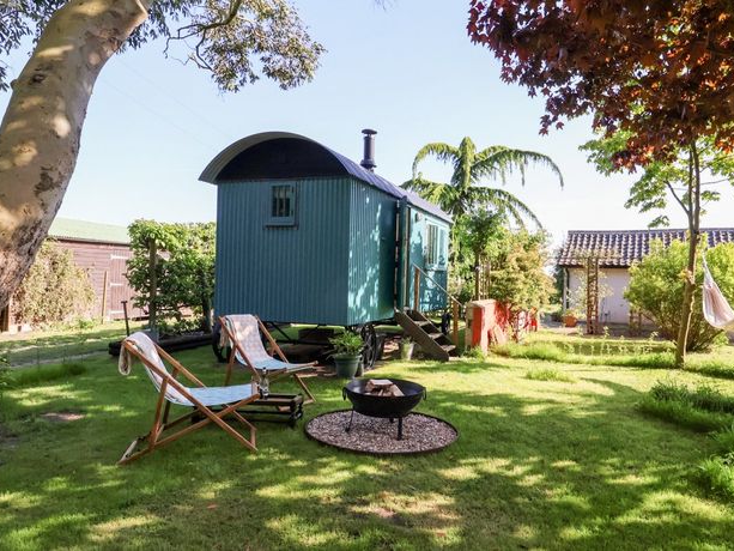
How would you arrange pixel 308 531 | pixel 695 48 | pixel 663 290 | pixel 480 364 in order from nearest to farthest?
1. pixel 308 531
2. pixel 695 48
3. pixel 480 364
4. pixel 663 290

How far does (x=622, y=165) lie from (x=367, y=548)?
5.53 m

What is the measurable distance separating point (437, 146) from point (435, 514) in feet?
52.9

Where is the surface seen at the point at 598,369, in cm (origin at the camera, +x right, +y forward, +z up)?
(438, 862, -178)

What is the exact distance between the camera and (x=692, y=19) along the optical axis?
4458 mm

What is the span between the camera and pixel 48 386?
7.22 m

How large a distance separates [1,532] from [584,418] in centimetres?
540

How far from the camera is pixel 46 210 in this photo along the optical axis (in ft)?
7.90

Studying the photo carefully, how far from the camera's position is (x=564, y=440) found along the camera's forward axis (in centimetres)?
476

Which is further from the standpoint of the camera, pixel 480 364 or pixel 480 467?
pixel 480 364

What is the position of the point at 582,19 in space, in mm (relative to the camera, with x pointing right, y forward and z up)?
(1541, 3263, 1825)

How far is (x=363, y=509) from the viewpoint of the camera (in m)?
3.40

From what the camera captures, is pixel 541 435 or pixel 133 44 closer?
pixel 541 435

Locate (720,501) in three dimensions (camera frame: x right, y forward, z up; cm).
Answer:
(268, 336, -171)

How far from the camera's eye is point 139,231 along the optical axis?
11.4 metres

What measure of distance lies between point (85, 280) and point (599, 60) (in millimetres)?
14974

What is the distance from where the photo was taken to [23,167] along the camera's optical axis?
2.31m

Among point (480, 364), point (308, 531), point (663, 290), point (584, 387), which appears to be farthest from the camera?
point (663, 290)

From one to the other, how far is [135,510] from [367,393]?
7.15 feet

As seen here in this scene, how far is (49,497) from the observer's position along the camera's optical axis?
368 centimetres

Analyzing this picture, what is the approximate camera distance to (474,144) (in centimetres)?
1740

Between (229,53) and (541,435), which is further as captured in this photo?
(229,53)

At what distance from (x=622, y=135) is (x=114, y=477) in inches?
415
